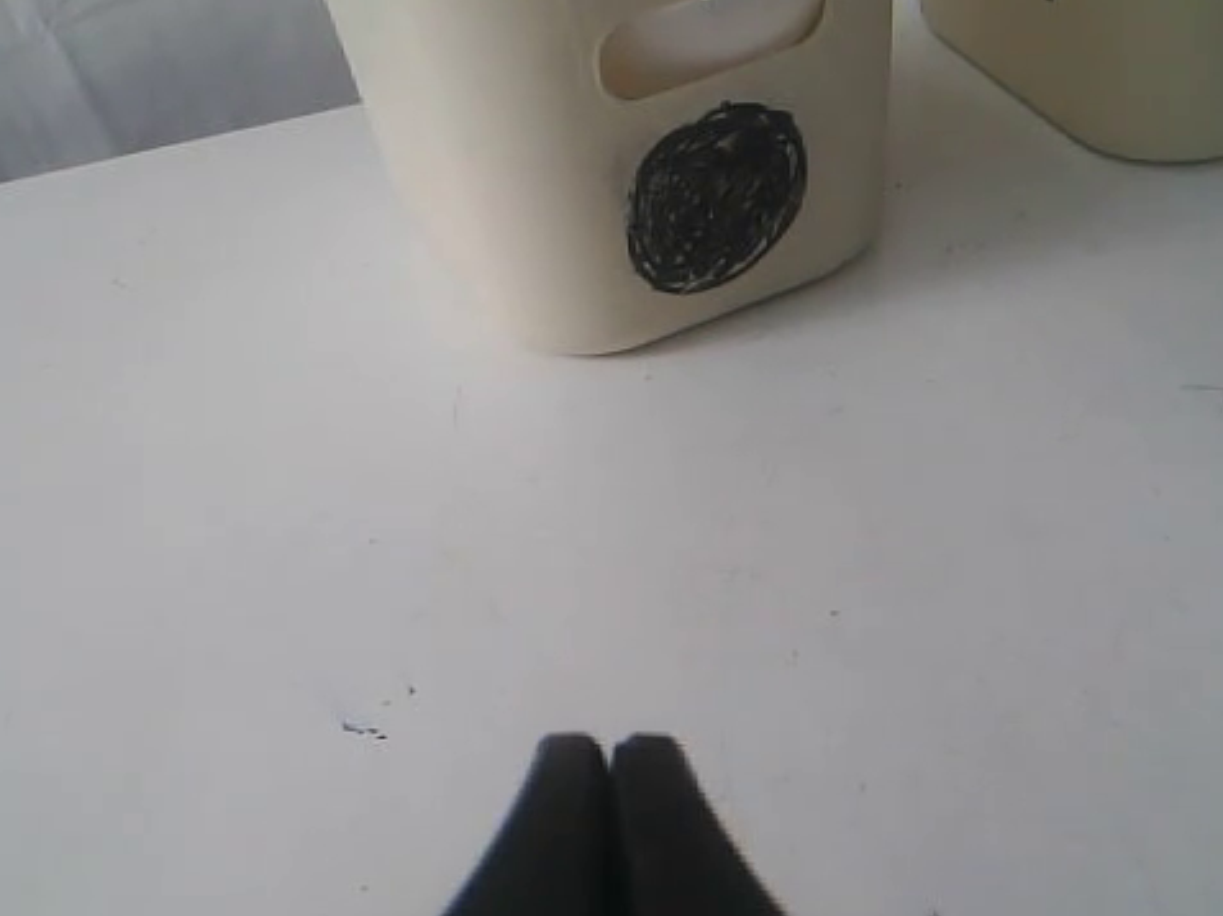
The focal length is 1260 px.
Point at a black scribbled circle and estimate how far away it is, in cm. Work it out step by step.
Location: (716, 193)
Endpoints: (628, 246), (804, 150)
Span in the image = sqrt((804 - 628)^2 + (246 - 150)^2) = 200 px
Actual span ≈ 6.9 cm
Distance from the camera = focal length * actual span / span in the image = 1260 * 6.9 / 200 = 43.5 cm
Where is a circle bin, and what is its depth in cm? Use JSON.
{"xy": [614, 211], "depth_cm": 42.0}
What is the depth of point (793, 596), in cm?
35.7
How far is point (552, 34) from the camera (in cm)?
37.1
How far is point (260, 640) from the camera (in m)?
0.38
